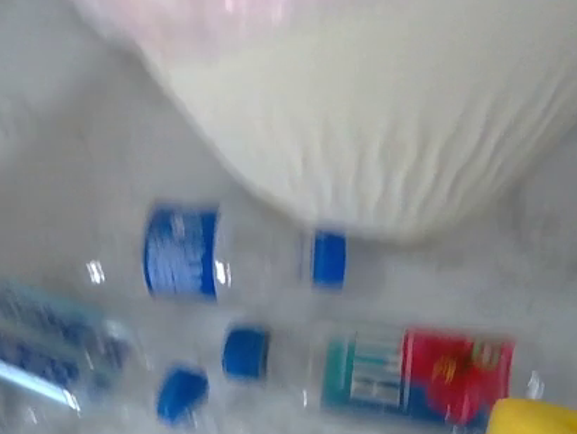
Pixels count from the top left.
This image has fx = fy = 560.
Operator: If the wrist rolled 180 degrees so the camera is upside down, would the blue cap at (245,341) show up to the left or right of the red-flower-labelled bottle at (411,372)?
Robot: right
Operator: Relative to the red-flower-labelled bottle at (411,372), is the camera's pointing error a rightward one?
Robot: no
